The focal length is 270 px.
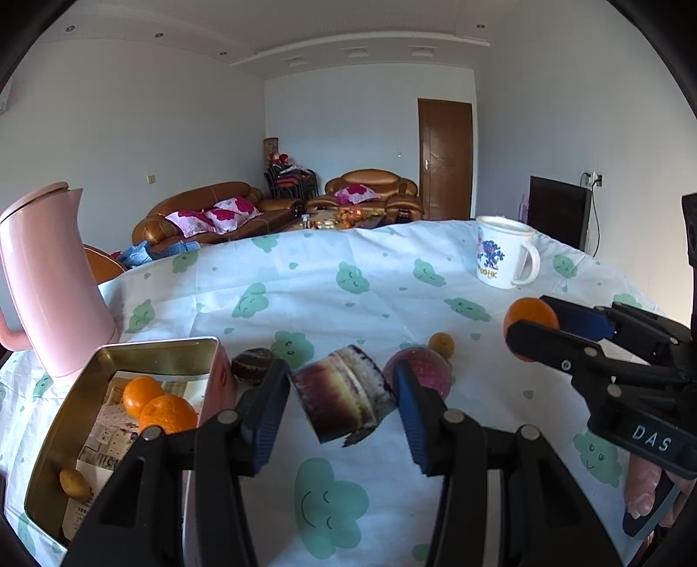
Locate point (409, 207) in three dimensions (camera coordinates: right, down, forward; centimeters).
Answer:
(86.3, -114.7, 315.2)

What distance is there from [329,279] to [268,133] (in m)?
4.735

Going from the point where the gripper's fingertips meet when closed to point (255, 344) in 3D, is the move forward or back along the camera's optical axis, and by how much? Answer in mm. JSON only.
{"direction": "forward", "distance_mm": 135}

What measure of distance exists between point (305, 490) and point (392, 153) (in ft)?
14.461

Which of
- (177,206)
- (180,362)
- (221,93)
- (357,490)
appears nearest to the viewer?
(357,490)

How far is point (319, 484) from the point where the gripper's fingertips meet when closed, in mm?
83

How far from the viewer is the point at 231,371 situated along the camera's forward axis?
20.6 cm

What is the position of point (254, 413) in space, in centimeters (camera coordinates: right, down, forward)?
(-2.9, 3.8, 7.9)

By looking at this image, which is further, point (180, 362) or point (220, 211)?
point (220, 211)

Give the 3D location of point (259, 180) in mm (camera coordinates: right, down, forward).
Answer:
(-1343, -1952, 3965)

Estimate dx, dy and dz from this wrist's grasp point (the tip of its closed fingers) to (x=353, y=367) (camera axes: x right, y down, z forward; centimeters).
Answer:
(0.5, -0.8, -2.9)

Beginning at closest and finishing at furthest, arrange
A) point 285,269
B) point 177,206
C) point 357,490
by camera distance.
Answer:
point 357,490, point 285,269, point 177,206

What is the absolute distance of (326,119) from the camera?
12.001 feet

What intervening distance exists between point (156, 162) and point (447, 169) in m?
4.053

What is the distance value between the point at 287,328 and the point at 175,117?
3.377m

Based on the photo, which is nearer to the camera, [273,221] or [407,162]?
[273,221]

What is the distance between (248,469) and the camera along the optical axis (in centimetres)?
6.4

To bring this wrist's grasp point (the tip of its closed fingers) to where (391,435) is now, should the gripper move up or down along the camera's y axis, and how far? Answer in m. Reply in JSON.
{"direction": "down", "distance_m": 0.062}

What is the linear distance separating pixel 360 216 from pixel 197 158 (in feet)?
7.525

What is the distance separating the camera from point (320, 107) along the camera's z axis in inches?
140.39

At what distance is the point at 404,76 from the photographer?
120.78 inches

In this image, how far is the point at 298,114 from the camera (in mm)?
3682

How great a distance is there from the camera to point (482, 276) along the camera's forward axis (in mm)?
379

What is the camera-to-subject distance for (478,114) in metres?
3.027

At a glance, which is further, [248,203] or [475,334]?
[248,203]

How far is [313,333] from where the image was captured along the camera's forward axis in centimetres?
28.0

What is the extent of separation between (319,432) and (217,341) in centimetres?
13.9
